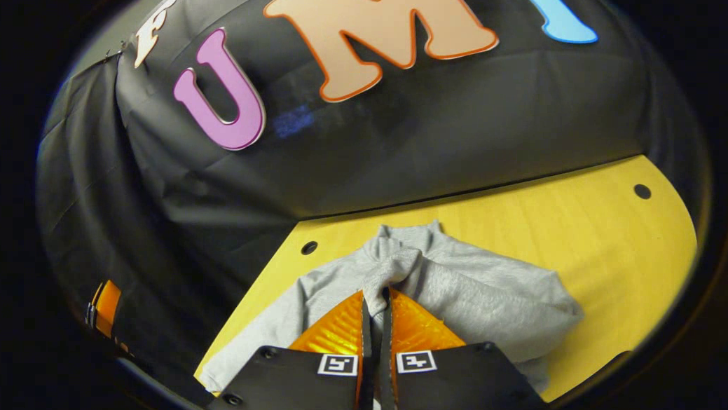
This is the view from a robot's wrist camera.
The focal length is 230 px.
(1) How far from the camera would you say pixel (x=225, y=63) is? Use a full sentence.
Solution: By my estimate, pixel (x=225, y=63) is 330 mm from the camera.
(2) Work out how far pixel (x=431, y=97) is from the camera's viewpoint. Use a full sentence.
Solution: The depth of pixel (x=431, y=97) is 360 mm.
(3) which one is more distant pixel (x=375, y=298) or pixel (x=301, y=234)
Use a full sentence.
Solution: In this photo, of pixel (x=375, y=298) and pixel (x=301, y=234), the more distant one is pixel (x=301, y=234).
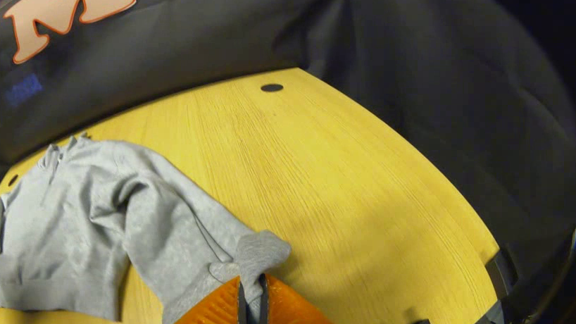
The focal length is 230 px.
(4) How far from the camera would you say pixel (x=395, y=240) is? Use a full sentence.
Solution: By my estimate, pixel (x=395, y=240) is 232 mm from the camera.
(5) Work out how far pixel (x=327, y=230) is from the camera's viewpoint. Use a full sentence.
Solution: The depth of pixel (x=327, y=230) is 246 mm.
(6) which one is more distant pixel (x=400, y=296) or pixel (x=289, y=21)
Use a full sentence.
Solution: In this photo, of pixel (x=400, y=296) and pixel (x=289, y=21), the more distant one is pixel (x=289, y=21).
